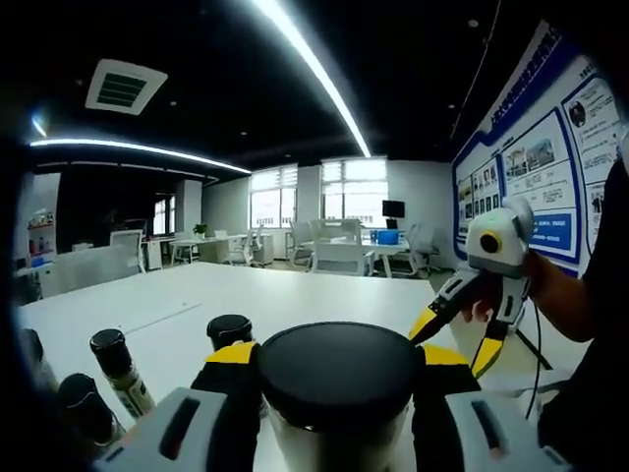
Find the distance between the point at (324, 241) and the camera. Approximately 209.0 centimetres.
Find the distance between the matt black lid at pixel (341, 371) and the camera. Approximately 7.9 centimetres.
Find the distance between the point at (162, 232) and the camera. Approximately 483.7 centimetres.
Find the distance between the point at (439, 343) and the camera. Approximately 29.1 centimetres.
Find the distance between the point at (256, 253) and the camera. Approximately 411.5 centimetres.
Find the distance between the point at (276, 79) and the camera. Approximately 170.9 centimetres.
